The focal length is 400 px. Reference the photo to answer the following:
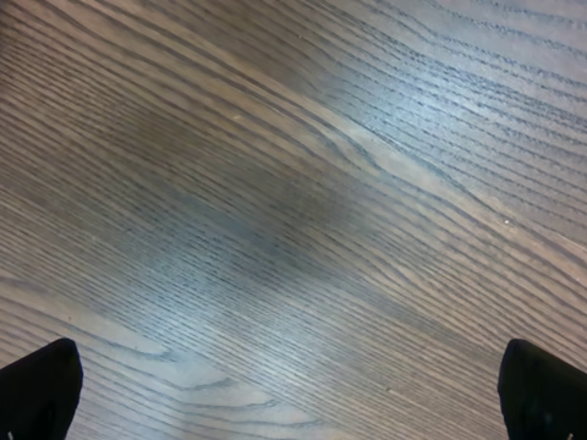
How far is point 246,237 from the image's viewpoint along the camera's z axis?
0.695ft

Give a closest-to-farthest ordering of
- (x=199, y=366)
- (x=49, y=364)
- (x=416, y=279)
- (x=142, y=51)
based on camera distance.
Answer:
(x=49, y=364)
(x=142, y=51)
(x=416, y=279)
(x=199, y=366)

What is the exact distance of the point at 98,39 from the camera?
184 mm

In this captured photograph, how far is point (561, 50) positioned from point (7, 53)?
0.260 metres

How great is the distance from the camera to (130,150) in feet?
0.654

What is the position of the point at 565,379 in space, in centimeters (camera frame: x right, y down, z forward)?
(4.9, 2.9, 7.2)

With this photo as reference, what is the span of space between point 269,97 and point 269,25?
0.032 metres

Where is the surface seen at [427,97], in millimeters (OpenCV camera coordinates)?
(63, -58, 189)

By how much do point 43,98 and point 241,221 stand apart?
116 millimetres

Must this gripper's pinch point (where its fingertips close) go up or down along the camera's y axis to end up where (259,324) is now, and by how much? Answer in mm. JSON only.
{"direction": "down", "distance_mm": 26}

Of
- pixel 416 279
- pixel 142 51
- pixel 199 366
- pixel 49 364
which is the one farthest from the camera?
pixel 199 366

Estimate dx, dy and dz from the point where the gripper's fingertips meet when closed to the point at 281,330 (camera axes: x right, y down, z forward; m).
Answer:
(-0.004, 0.030, 0.133)

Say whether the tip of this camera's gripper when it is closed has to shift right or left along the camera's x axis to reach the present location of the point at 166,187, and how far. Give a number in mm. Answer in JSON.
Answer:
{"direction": "left", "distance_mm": 63}

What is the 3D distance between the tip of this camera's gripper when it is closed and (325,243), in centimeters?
12.0

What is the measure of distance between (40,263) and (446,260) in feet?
0.736

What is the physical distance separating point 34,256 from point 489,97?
9.92 inches

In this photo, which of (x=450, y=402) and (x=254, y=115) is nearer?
(x=254, y=115)

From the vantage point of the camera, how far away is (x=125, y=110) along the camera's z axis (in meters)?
0.194

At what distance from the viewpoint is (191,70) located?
18.8 centimetres

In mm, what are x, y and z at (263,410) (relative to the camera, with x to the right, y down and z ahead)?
(-19, 118, 245)

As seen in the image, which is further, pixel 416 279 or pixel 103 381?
pixel 103 381

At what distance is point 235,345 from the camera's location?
0.759 feet

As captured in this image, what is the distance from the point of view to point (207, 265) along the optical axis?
217mm

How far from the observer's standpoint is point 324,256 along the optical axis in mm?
214

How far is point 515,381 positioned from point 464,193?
0.136m

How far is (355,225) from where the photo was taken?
208mm
